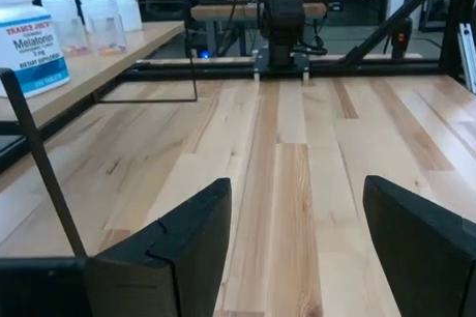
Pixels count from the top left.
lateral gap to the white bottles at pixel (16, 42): Left 197 mm
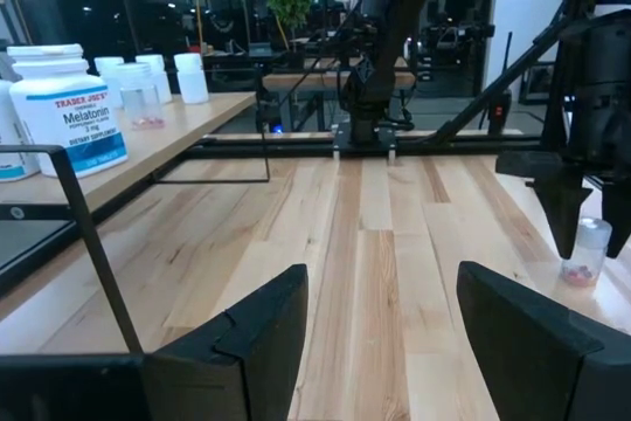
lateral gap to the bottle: Right 217 mm
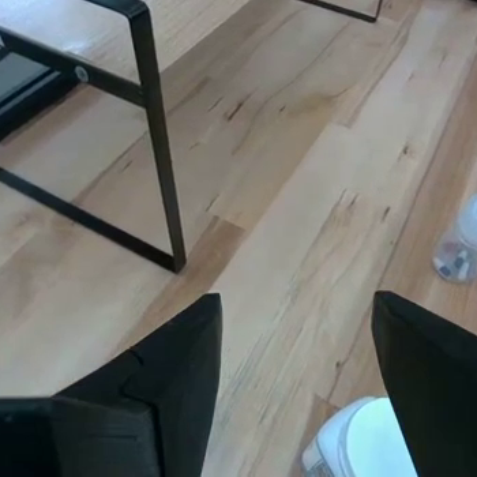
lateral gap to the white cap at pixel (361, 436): Right 31 mm
